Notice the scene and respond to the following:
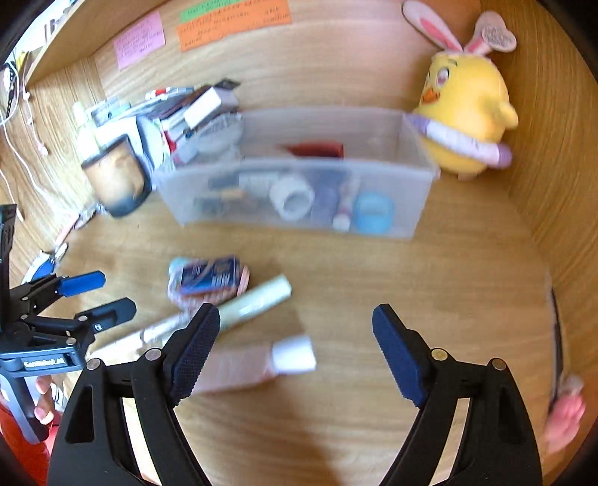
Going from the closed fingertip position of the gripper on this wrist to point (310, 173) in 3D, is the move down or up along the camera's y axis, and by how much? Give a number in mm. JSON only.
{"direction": "up", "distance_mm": 92}

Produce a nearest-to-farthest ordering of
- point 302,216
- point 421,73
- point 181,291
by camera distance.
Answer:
point 181,291, point 302,216, point 421,73

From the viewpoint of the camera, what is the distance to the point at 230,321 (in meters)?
0.15

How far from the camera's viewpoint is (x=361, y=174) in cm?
15.4

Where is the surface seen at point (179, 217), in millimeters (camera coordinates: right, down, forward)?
(-132, -36, 242)

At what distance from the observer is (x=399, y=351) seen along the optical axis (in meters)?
0.08

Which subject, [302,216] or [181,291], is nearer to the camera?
[181,291]

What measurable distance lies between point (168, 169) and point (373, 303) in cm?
23.5

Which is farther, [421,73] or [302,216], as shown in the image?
[421,73]

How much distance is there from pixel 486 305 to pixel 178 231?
320 mm

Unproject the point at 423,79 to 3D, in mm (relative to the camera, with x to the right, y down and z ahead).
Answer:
(209, -274, 256)

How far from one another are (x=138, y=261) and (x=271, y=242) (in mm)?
162

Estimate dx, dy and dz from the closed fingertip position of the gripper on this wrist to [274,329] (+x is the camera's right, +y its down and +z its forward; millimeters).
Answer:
(-16, 21, 28)

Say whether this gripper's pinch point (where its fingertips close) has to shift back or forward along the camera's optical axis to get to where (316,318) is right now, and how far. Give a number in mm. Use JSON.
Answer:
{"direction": "forward", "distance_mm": 30}

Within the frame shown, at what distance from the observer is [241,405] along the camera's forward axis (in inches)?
4.80

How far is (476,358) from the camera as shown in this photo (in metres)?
0.11

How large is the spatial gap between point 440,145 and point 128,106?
596 millimetres

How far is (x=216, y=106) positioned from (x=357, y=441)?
0.42m

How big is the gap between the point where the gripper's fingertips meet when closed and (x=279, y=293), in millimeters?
38

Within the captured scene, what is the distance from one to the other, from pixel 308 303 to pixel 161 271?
15.4 cm

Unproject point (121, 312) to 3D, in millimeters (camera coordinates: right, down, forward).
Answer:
(-131, 49, 134)

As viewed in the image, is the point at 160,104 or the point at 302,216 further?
the point at 160,104

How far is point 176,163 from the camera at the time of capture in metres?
0.22

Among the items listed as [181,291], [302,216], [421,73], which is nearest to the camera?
[181,291]

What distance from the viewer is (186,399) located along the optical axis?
12.4 cm

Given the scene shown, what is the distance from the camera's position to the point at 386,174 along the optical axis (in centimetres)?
14.8

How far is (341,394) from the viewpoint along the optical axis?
0.12 metres
